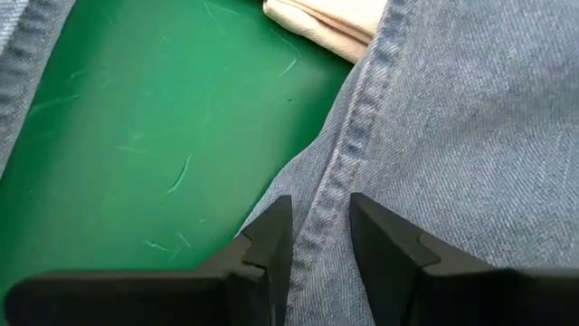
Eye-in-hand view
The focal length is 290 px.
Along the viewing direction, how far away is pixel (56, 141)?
9.9 cm.
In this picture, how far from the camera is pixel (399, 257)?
6.7 cm.
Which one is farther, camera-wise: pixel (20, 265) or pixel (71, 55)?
Pixel (71, 55).
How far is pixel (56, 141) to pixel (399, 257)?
11.3 cm.
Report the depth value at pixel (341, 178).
10.8 cm.
